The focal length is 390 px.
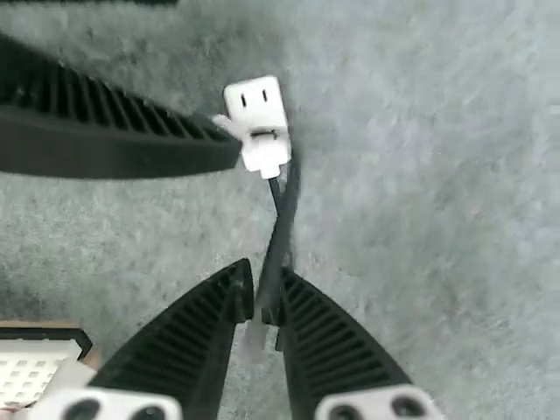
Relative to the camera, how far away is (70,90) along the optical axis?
8.9 centimetres

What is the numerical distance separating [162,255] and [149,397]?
0.599 ft

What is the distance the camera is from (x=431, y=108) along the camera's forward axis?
0.25 metres

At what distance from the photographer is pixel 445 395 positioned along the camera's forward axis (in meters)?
0.31

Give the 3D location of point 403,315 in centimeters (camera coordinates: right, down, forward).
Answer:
(8.4, 7.7, 28.8)

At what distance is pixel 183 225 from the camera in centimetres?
24.5

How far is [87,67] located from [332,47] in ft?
0.45

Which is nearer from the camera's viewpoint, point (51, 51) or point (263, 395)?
point (51, 51)

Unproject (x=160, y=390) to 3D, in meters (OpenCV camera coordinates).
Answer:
(-0.025, 0.036, 0.079)

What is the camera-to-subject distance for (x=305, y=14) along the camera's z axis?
0.735ft

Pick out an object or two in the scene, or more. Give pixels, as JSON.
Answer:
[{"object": "black cord", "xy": [282, 205]}]

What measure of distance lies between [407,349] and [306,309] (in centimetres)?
22.0

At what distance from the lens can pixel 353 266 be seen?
0.889 ft

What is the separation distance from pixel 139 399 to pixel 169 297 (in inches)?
7.52

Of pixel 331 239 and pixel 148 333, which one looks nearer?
pixel 148 333

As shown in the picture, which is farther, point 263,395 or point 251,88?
point 263,395

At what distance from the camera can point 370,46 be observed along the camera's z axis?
23.4 cm

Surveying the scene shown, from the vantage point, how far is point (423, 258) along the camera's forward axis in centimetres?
27.8
